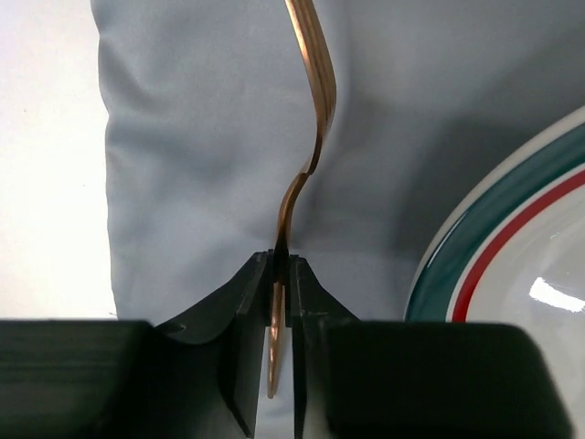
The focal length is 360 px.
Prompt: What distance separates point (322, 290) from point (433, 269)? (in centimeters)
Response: roughly 4.6 cm

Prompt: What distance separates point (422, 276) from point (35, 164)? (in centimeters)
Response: roughly 19.6 cm

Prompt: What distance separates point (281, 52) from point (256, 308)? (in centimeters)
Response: roughly 8.8 cm

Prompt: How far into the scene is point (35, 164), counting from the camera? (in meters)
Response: roughly 0.185 m

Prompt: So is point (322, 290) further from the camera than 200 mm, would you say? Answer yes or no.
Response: no

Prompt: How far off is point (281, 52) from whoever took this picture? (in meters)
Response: roughly 0.125 m

